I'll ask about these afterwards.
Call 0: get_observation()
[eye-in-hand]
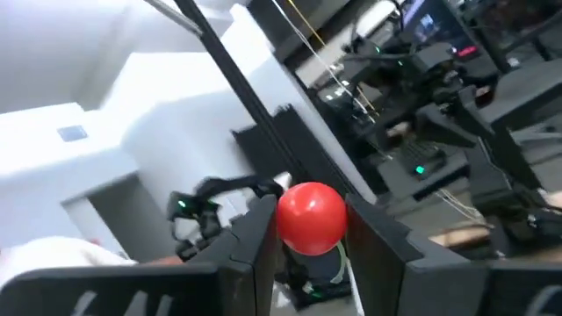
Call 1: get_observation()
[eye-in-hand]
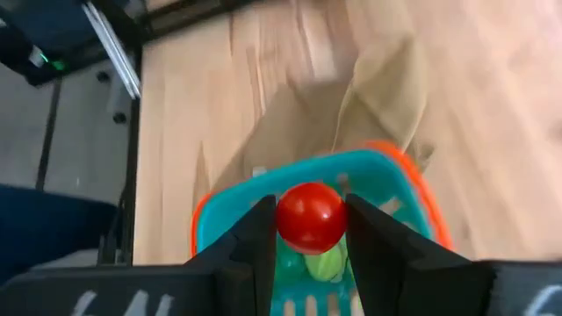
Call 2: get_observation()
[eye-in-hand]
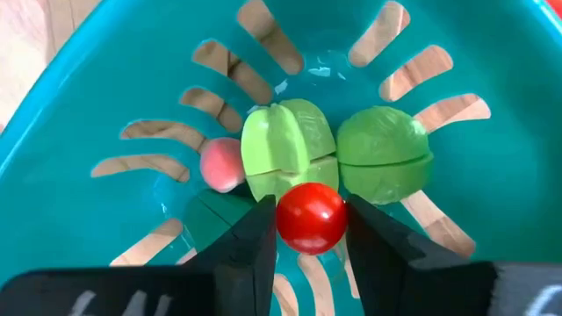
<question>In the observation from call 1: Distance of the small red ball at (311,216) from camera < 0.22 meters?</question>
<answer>Yes</answer>
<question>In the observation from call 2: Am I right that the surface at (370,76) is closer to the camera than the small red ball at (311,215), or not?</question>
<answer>No</answer>
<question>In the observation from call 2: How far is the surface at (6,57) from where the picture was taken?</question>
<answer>About 0.20 meters.</answer>
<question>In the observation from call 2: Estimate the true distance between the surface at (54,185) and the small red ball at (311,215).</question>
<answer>About 0.11 meters, straight-line.</answer>
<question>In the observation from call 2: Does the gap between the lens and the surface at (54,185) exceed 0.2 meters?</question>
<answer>No</answer>
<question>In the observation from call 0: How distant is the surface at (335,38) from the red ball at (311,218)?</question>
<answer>Roughly 3.81 meters.</answer>
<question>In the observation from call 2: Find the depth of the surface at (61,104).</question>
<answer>Maybe 0.09 meters.</answer>
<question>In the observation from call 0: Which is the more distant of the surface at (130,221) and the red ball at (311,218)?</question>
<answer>The surface at (130,221), it's more distant.</answer>
